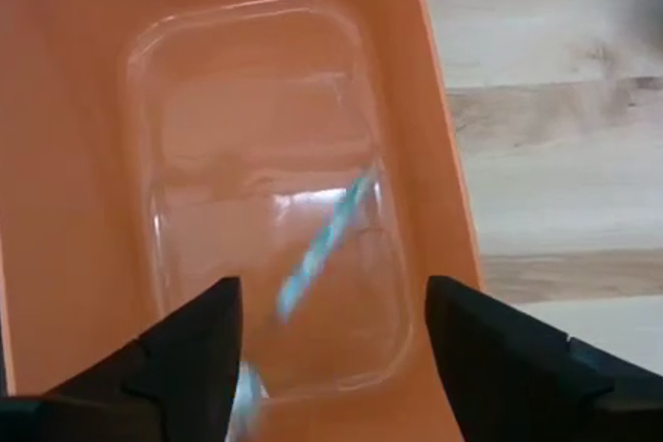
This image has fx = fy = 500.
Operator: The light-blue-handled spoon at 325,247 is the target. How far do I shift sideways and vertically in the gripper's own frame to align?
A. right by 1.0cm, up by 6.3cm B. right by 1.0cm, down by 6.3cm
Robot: B.
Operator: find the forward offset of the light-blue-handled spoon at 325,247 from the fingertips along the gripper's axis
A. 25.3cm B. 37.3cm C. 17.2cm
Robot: C.
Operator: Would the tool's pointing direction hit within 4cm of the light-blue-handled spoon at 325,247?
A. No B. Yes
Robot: A.
